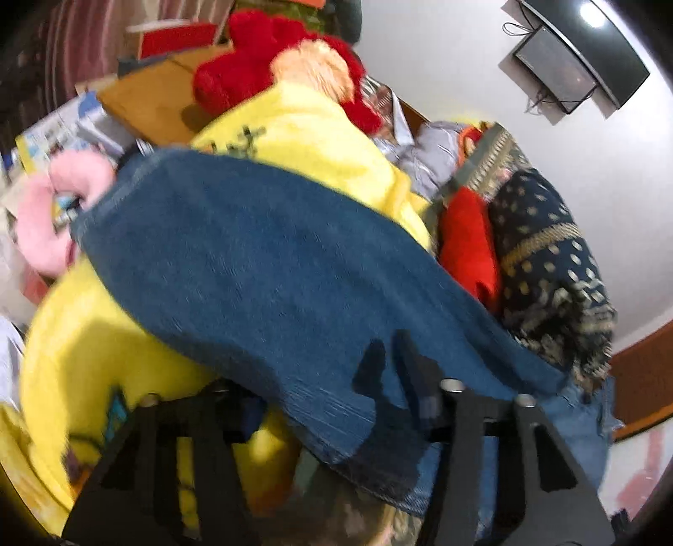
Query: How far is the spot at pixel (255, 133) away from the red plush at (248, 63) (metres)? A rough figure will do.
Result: Approx. 0.16 metres
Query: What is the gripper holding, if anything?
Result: The gripper isn't holding anything.
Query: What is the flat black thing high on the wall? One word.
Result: Television
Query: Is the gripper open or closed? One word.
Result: Open
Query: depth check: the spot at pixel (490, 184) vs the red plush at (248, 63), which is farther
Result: The spot at pixel (490, 184)
